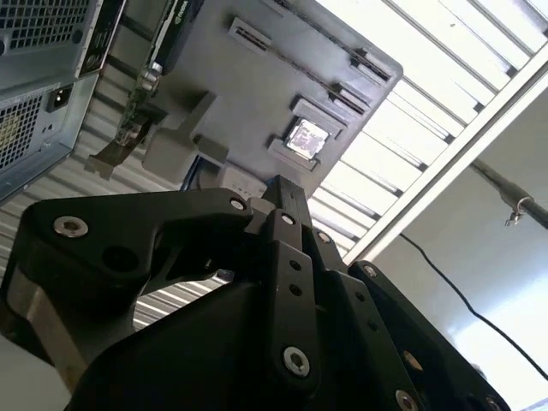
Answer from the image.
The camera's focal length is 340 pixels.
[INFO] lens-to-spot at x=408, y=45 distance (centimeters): 31.3
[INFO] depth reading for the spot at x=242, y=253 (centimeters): 11.2
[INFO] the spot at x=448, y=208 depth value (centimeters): 70.5
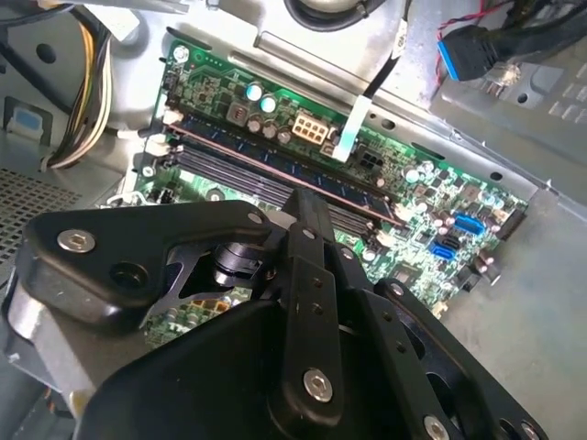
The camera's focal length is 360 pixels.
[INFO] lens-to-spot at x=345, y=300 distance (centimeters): 10.1
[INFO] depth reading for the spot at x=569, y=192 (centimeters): 11.3
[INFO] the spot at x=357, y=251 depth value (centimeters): 25.8
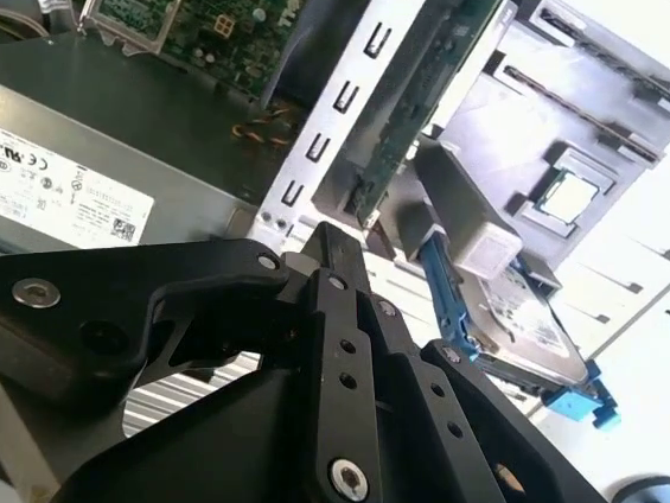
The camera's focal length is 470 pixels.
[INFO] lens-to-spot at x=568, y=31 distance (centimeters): 30.1
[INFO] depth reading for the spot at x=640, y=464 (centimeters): 179.1
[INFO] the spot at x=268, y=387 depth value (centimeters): 8.2
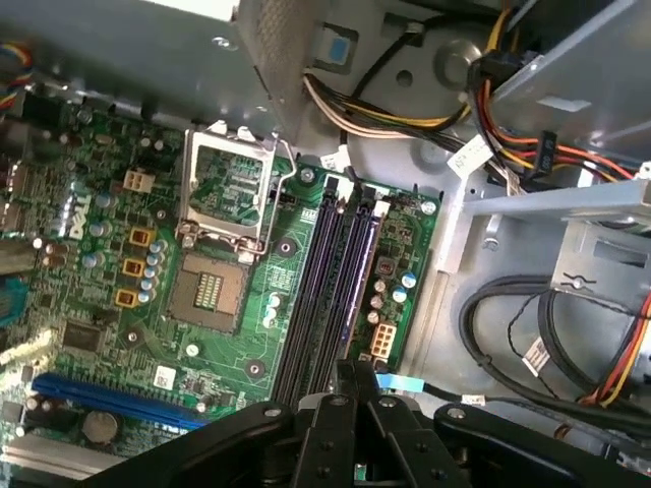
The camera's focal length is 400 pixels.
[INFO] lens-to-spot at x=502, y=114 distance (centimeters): 20.0
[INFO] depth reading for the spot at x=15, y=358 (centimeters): 24.0
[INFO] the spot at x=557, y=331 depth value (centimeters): 24.9
